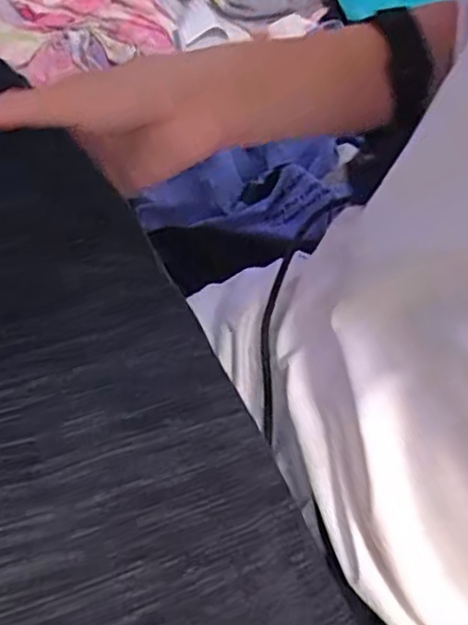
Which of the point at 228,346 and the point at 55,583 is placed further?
the point at 228,346

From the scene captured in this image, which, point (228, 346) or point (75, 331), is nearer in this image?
point (75, 331)

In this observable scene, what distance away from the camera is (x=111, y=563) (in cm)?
25.9

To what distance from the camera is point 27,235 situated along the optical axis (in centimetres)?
29.8

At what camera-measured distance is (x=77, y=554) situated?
0.839 feet

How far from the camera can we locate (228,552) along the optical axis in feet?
0.945

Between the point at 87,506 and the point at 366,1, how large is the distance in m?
0.609

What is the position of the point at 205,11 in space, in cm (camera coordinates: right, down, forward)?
(-3.1, -32.7, 68.5)

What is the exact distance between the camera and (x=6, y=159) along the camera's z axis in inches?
12.16

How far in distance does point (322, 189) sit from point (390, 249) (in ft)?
0.852

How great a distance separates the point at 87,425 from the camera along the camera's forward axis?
0.280 meters

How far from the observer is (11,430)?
27.1 centimetres

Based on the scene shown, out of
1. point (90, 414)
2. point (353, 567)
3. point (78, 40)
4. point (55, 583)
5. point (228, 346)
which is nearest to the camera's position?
point (55, 583)

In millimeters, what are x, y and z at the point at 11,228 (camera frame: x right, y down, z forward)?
(-104, -39, 296)

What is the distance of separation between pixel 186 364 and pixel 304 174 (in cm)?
29.9

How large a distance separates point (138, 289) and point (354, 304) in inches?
4.14

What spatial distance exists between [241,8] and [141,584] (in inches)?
23.66

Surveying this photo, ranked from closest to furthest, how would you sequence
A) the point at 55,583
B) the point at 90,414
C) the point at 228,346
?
1. the point at 55,583
2. the point at 90,414
3. the point at 228,346

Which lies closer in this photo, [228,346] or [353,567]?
[353,567]

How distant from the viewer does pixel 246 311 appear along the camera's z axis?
426mm

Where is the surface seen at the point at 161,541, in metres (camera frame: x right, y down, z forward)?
(-0.030, 0.089, 0.271)

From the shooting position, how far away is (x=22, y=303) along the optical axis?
0.294 m

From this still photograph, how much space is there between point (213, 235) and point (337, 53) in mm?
217
